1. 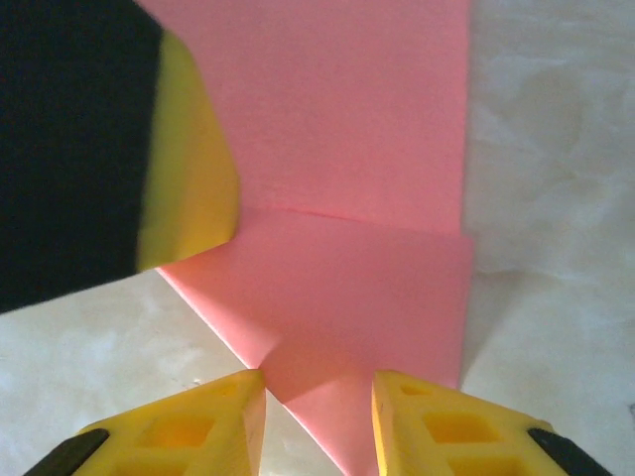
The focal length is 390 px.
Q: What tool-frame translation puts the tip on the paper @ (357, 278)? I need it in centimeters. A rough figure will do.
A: right: 1 centimetre, then up: 1 centimetre, then forward: 3 centimetres
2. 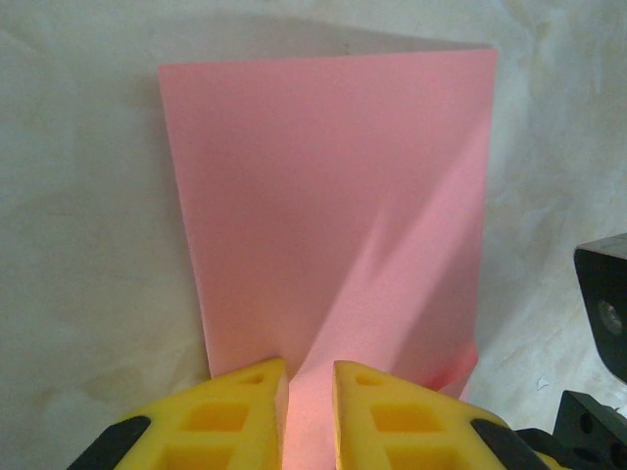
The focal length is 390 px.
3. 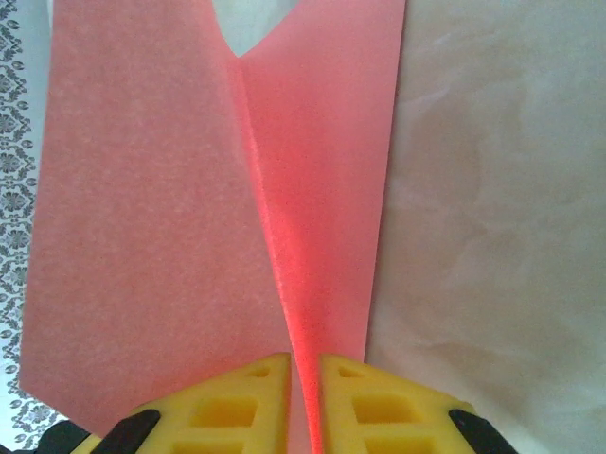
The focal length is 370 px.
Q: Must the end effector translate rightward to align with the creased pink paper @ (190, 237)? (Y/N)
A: N
